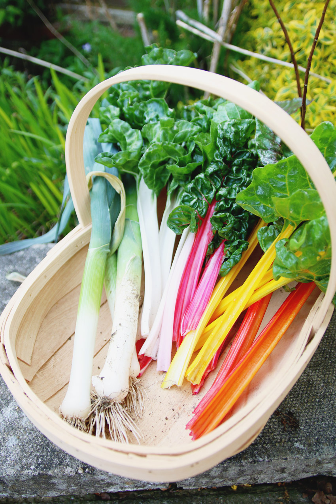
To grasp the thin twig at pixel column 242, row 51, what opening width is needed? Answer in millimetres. 9 millimeters.
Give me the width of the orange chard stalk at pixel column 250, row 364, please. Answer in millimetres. 22 millimeters.
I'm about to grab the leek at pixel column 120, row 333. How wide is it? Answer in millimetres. 28 millimeters.
